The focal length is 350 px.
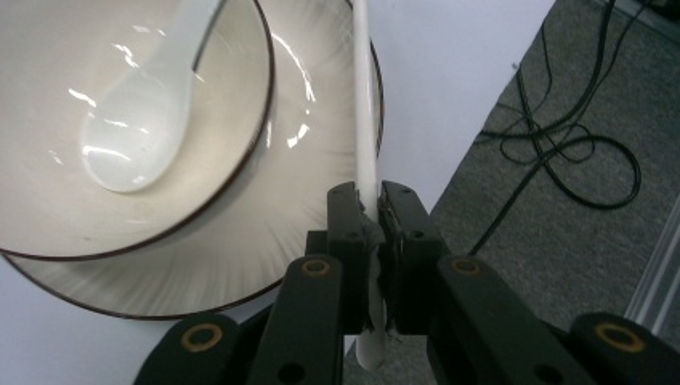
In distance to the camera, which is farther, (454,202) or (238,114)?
(454,202)

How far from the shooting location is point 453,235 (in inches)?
32.78

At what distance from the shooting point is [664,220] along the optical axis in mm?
864

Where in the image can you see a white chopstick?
(361,97)

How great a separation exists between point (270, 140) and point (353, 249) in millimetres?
105

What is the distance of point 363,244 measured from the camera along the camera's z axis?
0.08m

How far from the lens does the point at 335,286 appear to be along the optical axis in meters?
0.07

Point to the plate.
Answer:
(321, 199)

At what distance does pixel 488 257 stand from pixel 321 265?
850 millimetres

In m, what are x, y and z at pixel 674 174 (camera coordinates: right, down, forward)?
(0.853, -0.045, 0.882)

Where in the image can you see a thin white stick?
[366, 121]

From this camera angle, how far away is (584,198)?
33.89 inches

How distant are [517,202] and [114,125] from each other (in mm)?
884

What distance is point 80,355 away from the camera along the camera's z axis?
0.530ft

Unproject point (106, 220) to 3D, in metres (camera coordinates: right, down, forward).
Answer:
(-0.095, 0.012, 0.141)

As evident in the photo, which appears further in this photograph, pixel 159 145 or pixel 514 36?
pixel 514 36

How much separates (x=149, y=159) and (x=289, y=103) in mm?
68

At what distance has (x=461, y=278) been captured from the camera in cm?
6.7

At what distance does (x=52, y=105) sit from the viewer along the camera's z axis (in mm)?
147
